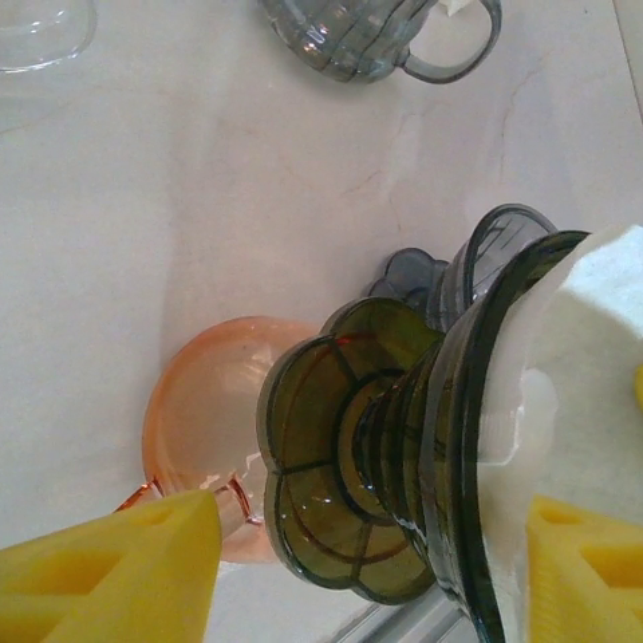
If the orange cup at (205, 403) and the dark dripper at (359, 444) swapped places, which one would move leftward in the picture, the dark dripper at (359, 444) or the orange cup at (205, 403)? the dark dripper
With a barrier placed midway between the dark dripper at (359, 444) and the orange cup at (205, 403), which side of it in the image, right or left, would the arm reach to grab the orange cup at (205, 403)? left
